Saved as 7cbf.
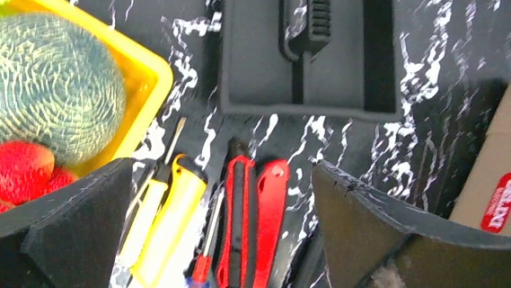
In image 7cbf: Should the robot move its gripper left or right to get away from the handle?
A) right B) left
A
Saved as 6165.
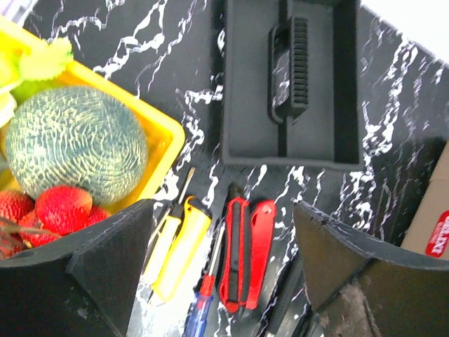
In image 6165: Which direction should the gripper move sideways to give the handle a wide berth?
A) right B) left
A
